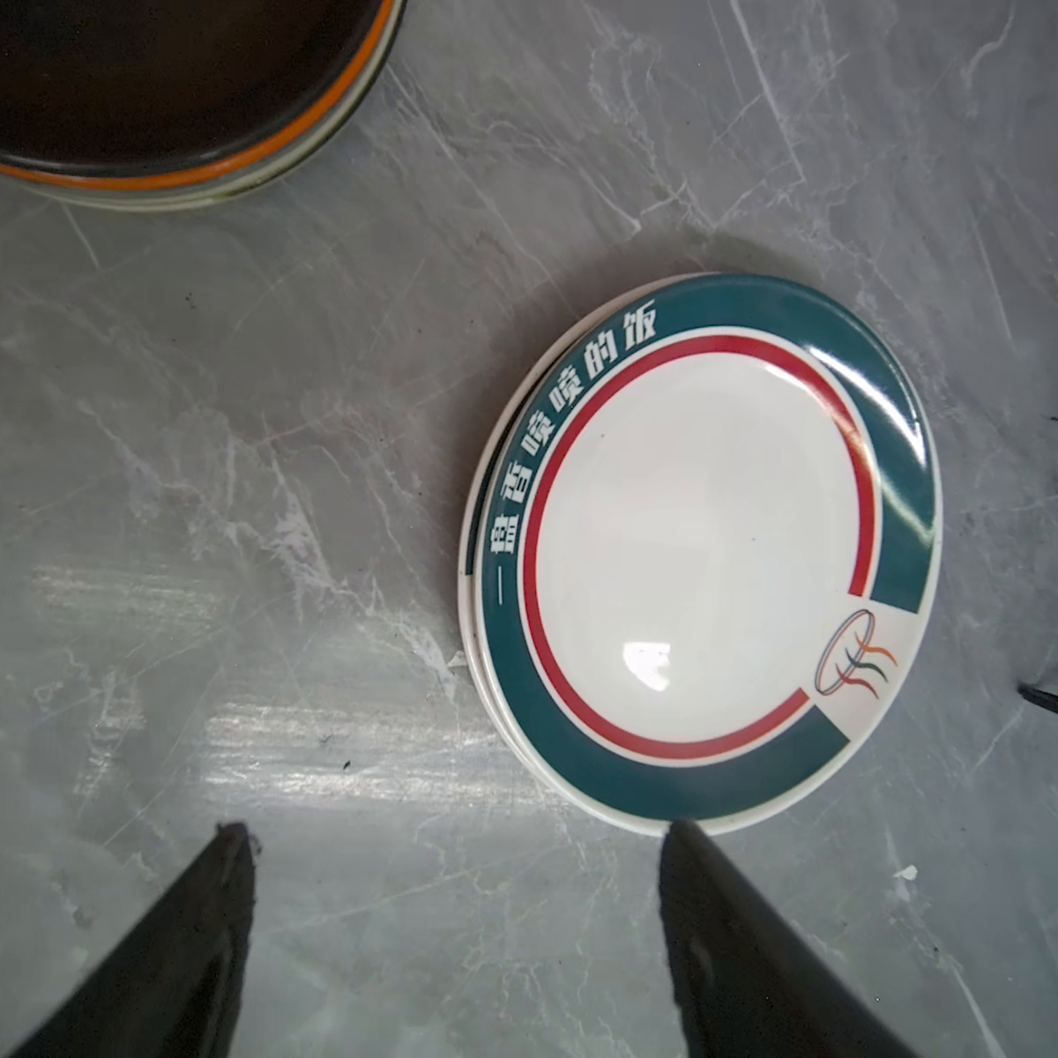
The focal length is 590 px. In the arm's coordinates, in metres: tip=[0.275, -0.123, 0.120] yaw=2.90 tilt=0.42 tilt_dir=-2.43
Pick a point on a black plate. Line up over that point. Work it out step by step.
Black plate: pixel (55, 85)
Spot straight below the gripper: (372, 640)
Gap right in the image ~ -0.070 m
Gap up in the image ~ 0.133 m
Image right, in the arm's axes = (cos(yaw), sin(yaw)) = (cos(2.90), sin(2.90)) = (-0.971, 0.239)
Image up, in the arm's axes = (-sin(yaw), cos(yaw)) = (-0.239, -0.971)
Move = gap right * image right + gap up * image up = -0.070 * (-0.971, 0.239) + 0.133 * (-0.239, -0.971) = (0.036, -0.146) m
Goal = tip + move = (0.275, -0.123) + (0.036, -0.146) = (0.311, -0.269) m
Length of the move = sqrt(0.036**2 + (-0.146)**2) = 0.150 m
Lined up already (within 0.02 m)? 0.150 >= 0.02, so no
